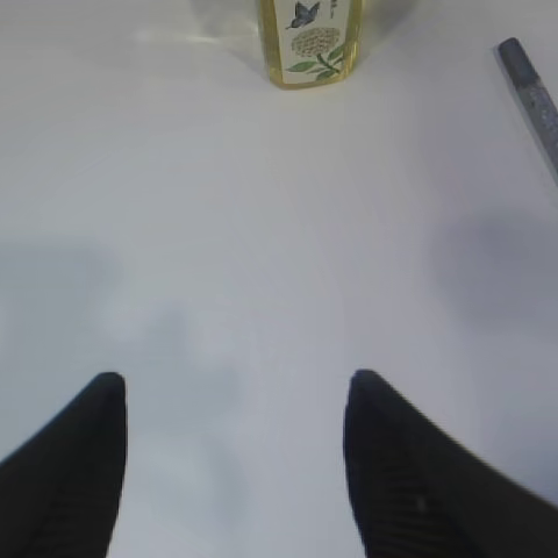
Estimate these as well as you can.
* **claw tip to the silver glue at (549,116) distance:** 32.4 centimeters.
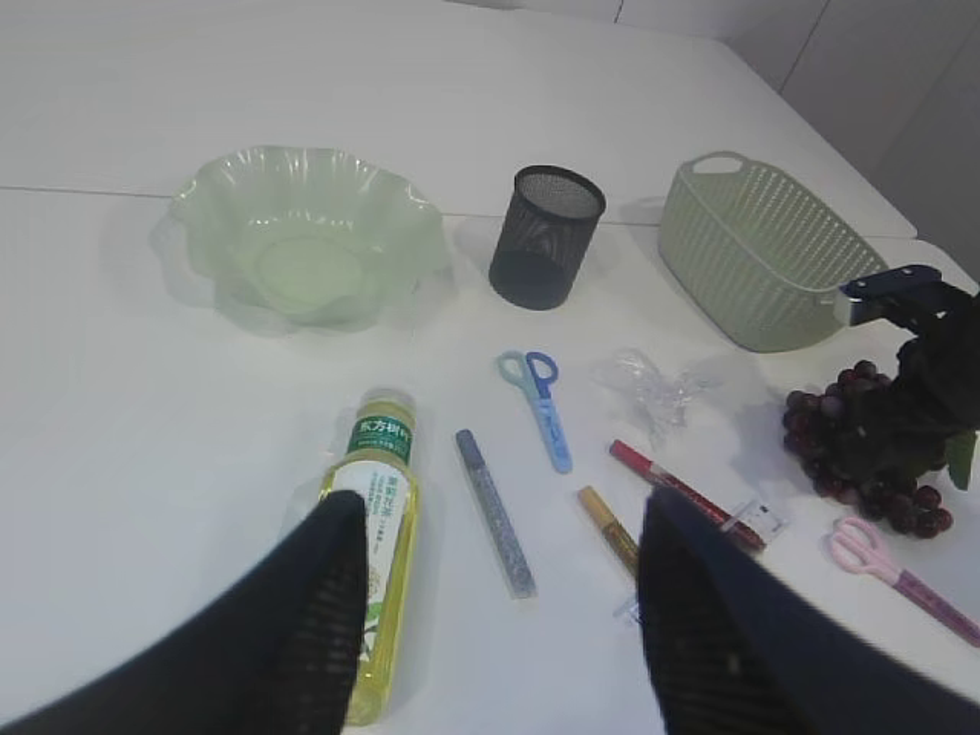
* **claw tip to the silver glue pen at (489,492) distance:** 40.3 centimeters.
